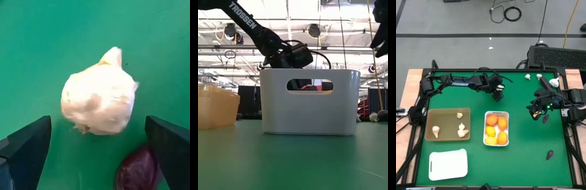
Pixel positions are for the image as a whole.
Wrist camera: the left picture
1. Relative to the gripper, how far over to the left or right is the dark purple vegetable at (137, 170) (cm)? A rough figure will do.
About 2 cm right, I think.
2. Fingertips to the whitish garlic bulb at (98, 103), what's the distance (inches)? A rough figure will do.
The whitish garlic bulb at (98, 103) is 1 in away.
